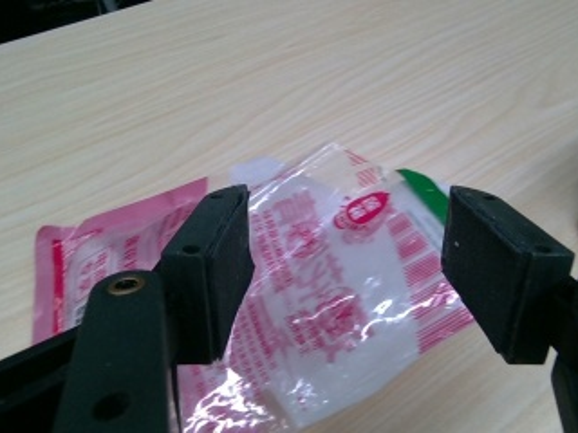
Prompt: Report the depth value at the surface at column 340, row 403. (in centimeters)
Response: 14.5 centimeters

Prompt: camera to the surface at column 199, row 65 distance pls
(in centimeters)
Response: 35.5 centimeters

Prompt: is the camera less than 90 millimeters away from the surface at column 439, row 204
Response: No

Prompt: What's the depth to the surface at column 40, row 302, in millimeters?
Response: 224 millimeters

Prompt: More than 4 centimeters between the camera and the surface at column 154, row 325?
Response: Yes

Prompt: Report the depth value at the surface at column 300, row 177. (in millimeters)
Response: 188 millimeters

